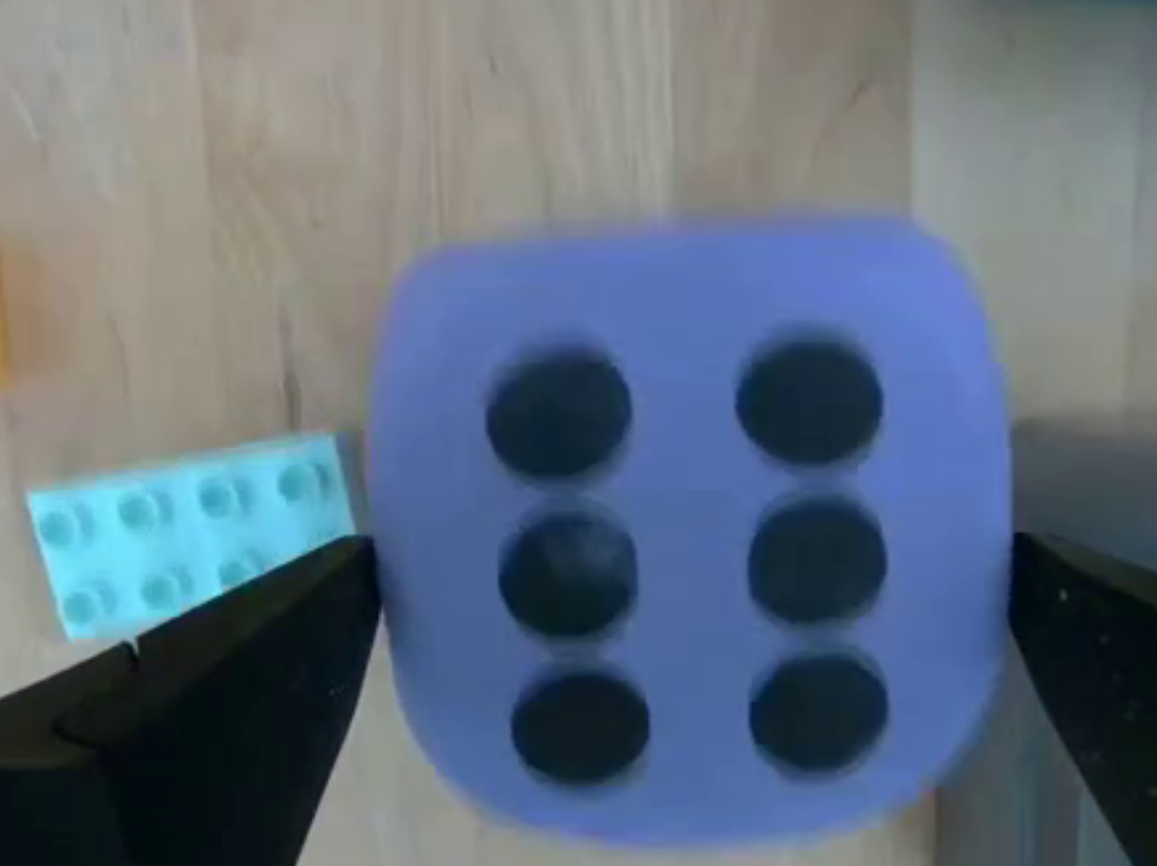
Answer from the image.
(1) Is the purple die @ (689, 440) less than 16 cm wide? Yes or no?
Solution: yes
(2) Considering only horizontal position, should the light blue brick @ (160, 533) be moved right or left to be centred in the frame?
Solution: right
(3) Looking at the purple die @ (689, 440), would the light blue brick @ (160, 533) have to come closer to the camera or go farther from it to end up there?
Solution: closer
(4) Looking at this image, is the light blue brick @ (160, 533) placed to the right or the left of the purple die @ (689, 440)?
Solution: left
